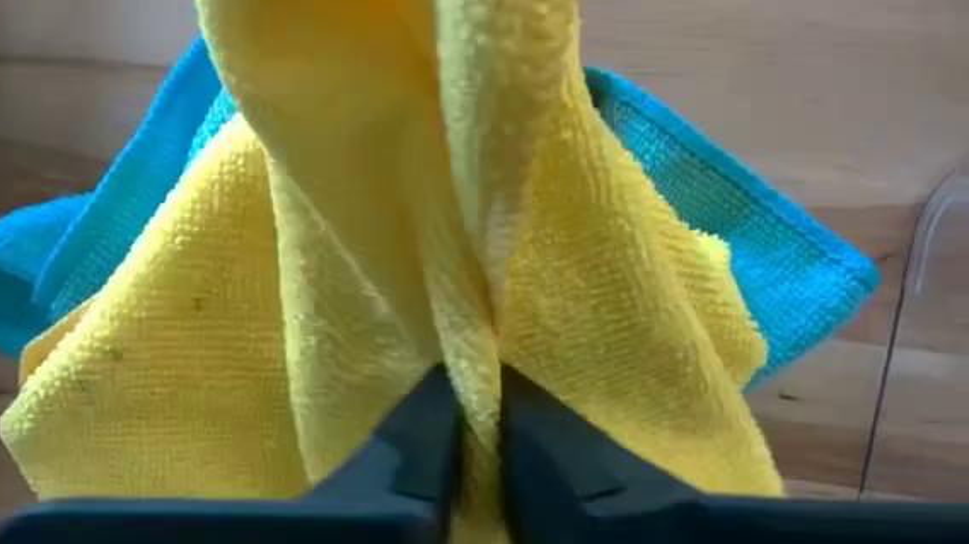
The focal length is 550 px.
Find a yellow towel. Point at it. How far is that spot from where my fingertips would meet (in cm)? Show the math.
Where the fingertips would meet: at (478, 393), depth ~ 11.0 cm
Yellow towel: at (413, 222), depth ~ 9.6 cm
Ahead = object depth - fingertip depth = 9.6 - 11.0 = -1.4 cm
Right of the fingertips ~ -1.2 cm
Down from the fingertips ~ -3.2 cm
Straight-line distance = sqrt(ahead**2 + right**2 + down**2) = sqrt((-1.4)**2 + (-1.2)**2 + (-3.2)**2) = 3.7 cm
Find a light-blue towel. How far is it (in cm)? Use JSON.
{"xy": [807, 280], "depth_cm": 13.0}
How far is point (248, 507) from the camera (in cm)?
3.5
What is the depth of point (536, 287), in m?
0.102
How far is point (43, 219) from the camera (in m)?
0.145
